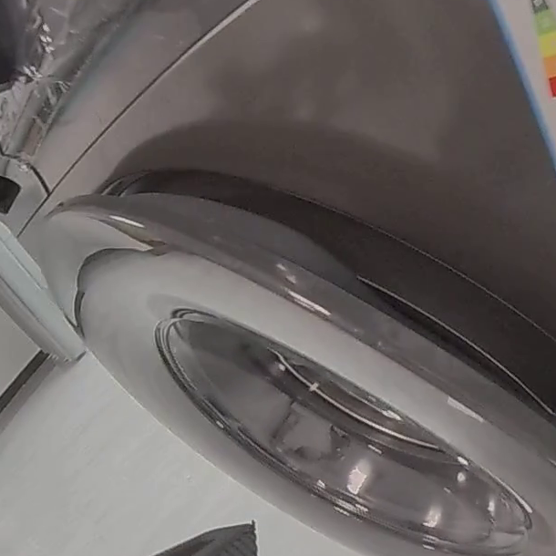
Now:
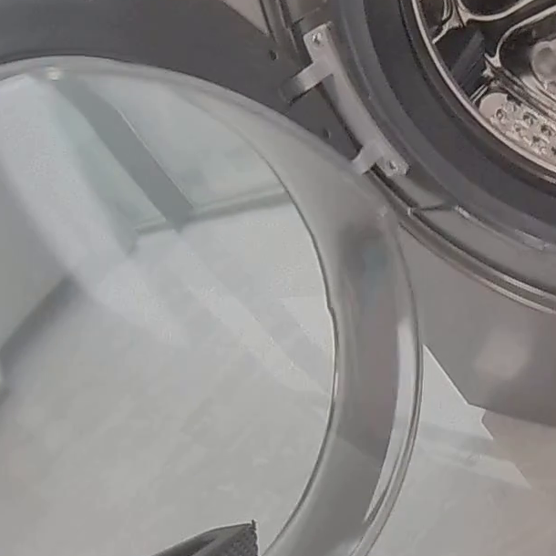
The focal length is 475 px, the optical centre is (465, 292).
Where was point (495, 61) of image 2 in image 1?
hidden
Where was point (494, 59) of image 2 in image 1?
hidden
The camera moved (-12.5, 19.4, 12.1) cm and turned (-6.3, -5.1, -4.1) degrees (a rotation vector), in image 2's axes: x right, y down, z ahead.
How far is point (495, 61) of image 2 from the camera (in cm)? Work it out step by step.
Match in image 1: hidden, so can't triangulate
Estimated depth ~ 56.5 cm
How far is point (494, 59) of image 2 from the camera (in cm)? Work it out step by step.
Match in image 1: hidden, so can't triangulate
Estimated depth ~ 56.5 cm
